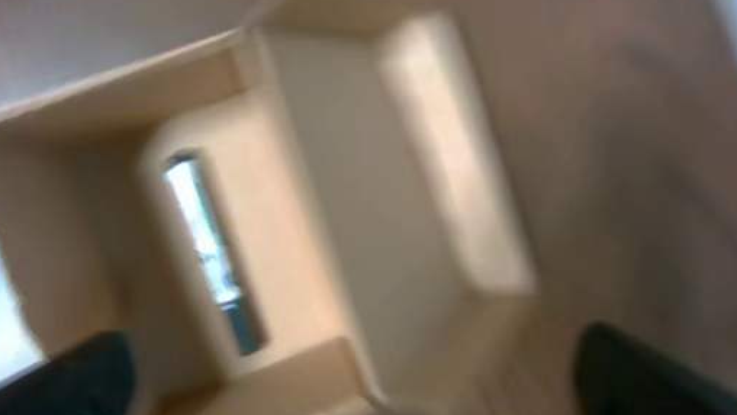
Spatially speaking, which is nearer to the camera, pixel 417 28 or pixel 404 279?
pixel 404 279

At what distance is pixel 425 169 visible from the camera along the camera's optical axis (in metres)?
0.334

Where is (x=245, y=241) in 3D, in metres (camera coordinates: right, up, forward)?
(-0.084, -0.023, 0.319)

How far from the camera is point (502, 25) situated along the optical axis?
1.125ft

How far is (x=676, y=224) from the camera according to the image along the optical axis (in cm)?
37.0

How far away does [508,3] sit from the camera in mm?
343

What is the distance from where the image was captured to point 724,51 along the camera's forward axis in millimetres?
372

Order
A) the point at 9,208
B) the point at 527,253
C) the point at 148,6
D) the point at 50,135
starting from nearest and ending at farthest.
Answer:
the point at 9,208, the point at 50,135, the point at 148,6, the point at 527,253

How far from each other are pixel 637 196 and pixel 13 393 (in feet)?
1.296

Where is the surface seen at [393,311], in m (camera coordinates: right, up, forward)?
(0.013, -0.056, 0.257)

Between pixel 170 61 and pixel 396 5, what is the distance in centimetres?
17.9

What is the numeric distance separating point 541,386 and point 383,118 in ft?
0.754

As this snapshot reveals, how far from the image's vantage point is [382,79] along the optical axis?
327 millimetres

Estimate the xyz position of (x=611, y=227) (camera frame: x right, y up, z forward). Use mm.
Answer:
(183, -14, 362)

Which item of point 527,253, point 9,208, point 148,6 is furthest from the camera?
point 527,253

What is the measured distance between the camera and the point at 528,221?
351mm

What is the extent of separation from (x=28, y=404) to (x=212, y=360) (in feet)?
0.887

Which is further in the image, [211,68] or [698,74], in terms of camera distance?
[698,74]

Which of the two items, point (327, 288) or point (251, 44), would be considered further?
point (327, 288)

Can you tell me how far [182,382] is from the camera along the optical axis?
31.3 centimetres

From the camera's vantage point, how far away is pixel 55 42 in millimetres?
295

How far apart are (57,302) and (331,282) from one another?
0.466 ft

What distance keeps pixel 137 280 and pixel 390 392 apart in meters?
0.185
